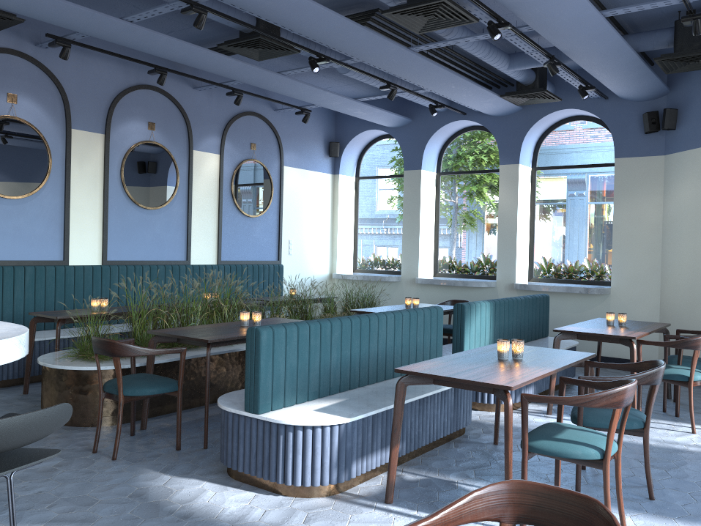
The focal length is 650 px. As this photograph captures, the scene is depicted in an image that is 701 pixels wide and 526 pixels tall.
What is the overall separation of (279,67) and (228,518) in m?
6.87

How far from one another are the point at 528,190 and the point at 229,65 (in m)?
4.70

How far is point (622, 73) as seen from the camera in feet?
22.9

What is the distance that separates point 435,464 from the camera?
432 centimetres

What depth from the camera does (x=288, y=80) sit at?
7.88 meters

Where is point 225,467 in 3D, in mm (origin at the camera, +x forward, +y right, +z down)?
(4177, -802, 1306)

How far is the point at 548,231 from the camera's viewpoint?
371 inches

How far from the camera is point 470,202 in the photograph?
33.3 ft

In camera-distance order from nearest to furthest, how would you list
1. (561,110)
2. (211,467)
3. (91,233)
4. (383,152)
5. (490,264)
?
(211,467)
(91,233)
(561,110)
(490,264)
(383,152)

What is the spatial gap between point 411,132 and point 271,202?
8.09 feet

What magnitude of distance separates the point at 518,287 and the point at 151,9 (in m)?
5.77

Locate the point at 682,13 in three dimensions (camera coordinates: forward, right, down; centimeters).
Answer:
(657, 338, -254)

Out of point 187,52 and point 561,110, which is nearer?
point 187,52

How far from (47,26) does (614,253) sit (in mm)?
7255

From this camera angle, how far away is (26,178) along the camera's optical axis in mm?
6868

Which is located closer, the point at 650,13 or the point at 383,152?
the point at 650,13

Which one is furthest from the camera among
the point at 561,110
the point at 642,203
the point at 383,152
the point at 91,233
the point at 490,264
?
the point at 383,152

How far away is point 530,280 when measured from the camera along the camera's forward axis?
376 inches

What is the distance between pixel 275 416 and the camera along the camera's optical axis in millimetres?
3718

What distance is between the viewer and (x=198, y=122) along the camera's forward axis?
28.6 feet

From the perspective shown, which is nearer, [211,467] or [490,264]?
[211,467]

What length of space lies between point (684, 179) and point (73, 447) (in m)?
7.03

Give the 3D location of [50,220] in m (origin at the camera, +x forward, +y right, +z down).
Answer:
(7.12, -3.28, -0.46)
